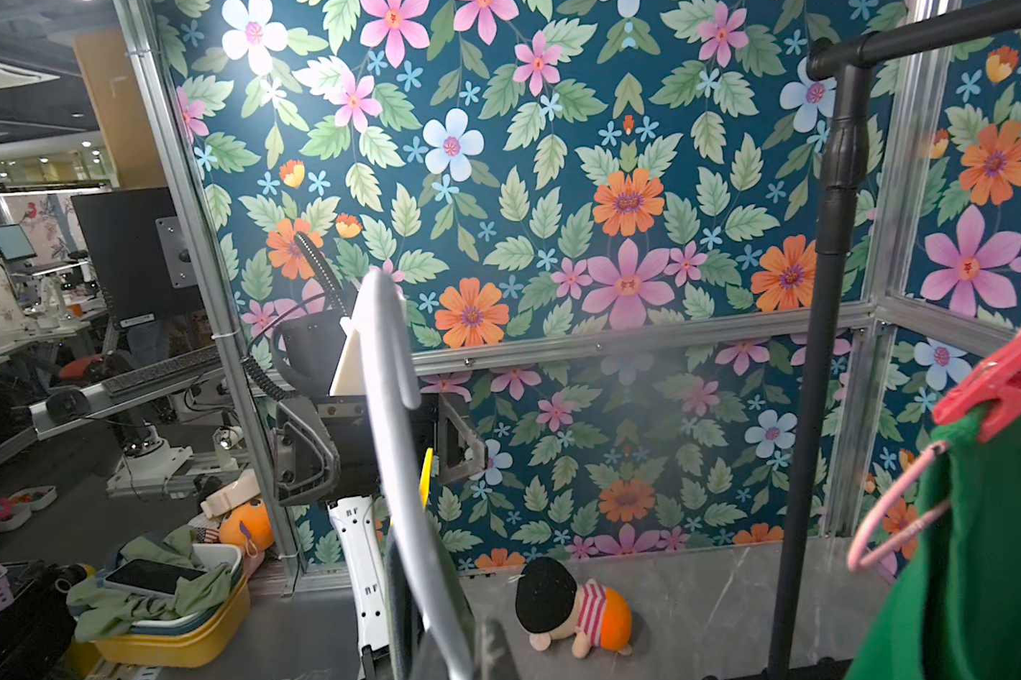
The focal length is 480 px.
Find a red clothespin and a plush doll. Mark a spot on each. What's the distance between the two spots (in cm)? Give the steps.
Red clothespin: pixel (1014, 381), depth ~ 19.6 cm
Plush doll: pixel (559, 612), depth ~ 72.9 cm
Offset across the image ~ 33.7 cm
Depth offset = 72.9 - 19.6 = 53.3 cm
Total distance = sqrt(offset across the image**2 + depth offset**2) = sqrt(33.7**2 + 53.3**2) = 63.1 cm
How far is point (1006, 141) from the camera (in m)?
0.55
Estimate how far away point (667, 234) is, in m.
0.72
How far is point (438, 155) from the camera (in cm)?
70.8
